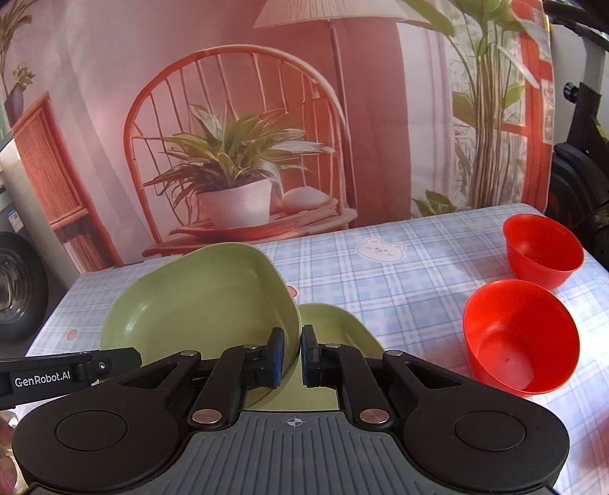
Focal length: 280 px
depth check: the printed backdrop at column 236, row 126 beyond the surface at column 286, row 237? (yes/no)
no
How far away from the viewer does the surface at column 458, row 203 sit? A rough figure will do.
52 cm
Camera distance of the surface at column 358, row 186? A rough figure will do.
52 cm
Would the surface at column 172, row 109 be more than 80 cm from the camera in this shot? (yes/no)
no
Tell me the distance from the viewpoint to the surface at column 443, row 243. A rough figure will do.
35 cm
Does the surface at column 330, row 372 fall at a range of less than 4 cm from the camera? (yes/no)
no
